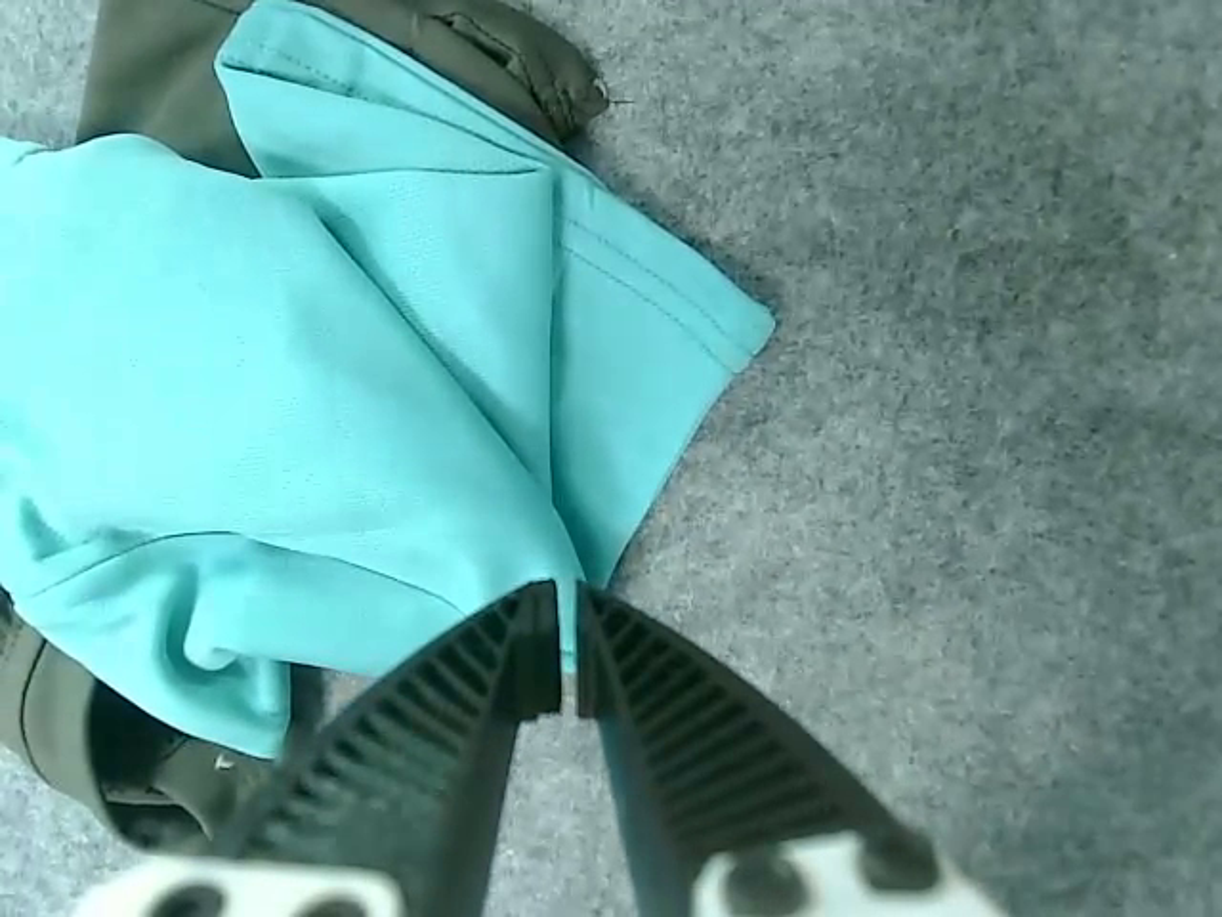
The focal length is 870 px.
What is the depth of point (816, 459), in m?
0.231
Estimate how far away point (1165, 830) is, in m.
0.257
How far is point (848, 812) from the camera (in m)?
0.085
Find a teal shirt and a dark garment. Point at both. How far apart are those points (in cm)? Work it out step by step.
Teal shirt: pixel (392, 381), depth ≈ 18.5 cm
Dark garment: pixel (149, 86), depth ≈ 20.4 cm
Offset in the image plane ≈ 9.3 cm
Depth offset = 20.4 - 18.5 = 1.9 cm
Distance = √(offset in the image plane² + depth offset²) = √(9.3² + 1.9²) = 9.5 cm
